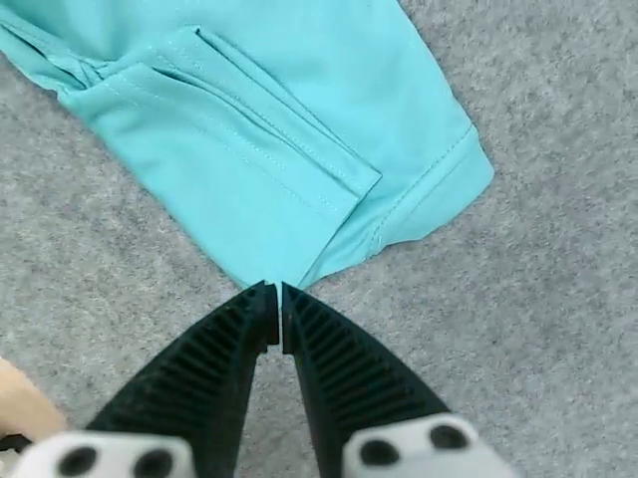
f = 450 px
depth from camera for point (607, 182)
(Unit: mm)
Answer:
~236 millimetres.
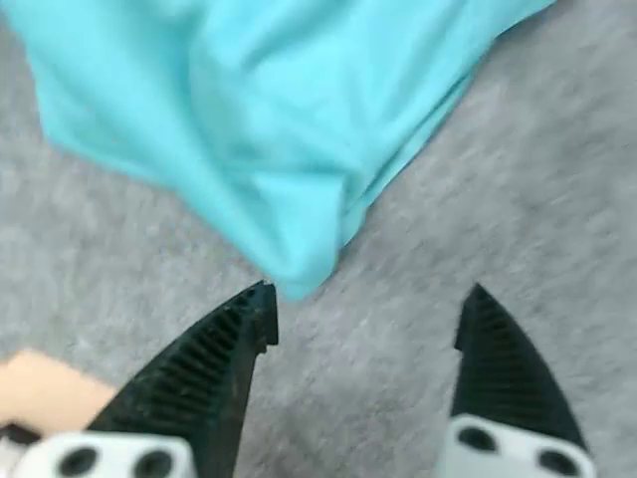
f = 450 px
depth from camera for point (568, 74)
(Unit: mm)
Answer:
~172 millimetres.
